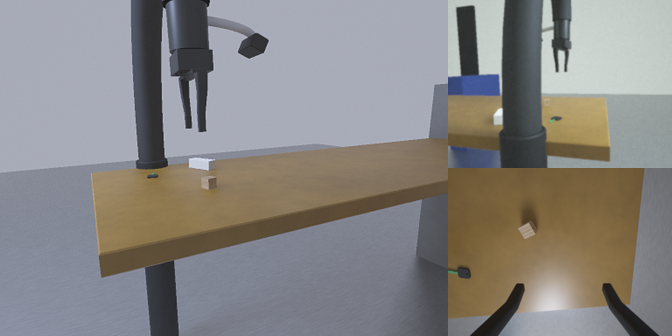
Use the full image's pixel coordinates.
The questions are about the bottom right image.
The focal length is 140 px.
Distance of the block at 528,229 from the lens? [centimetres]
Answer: 23.0 centimetres.
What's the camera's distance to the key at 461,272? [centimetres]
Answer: 29.1 centimetres.
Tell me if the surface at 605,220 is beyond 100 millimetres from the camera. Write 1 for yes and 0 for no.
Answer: 1
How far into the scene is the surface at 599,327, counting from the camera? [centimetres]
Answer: 126.4 centimetres.
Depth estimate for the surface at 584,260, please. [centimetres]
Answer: 27.6 centimetres.
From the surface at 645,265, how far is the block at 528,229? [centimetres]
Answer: 101.7 centimetres.
